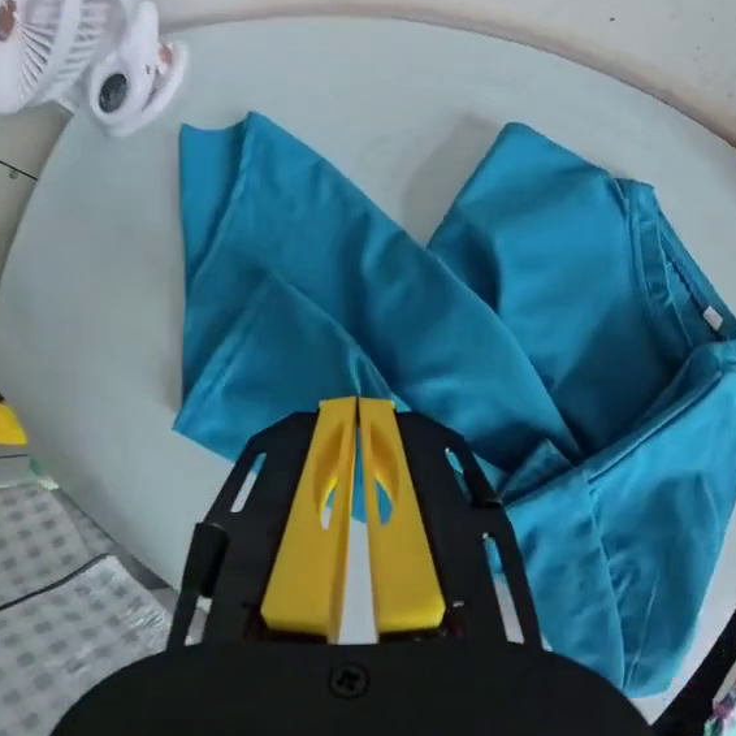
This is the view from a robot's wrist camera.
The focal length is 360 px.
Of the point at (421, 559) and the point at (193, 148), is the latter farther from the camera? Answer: Yes
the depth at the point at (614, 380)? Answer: ~21.9 cm
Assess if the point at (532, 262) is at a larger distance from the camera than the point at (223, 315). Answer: No
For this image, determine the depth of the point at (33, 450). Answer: ~32.1 cm
